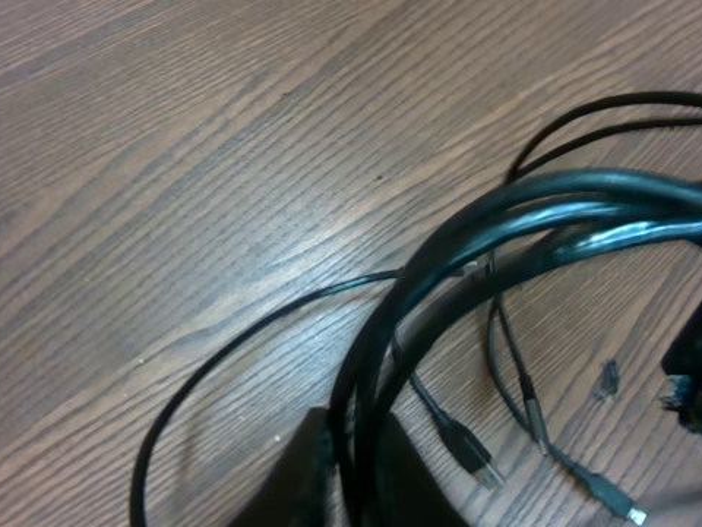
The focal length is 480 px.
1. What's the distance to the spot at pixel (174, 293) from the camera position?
approx. 281 millimeters
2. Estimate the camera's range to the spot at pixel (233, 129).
approx. 318 millimeters
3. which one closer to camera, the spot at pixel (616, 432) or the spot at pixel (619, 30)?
the spot at pixel (616, 432)
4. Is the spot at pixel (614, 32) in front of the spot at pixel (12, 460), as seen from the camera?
no
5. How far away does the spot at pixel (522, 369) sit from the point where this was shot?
approx. 288 millimeters
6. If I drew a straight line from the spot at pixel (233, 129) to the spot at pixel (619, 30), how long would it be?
approx. 321 millimeters
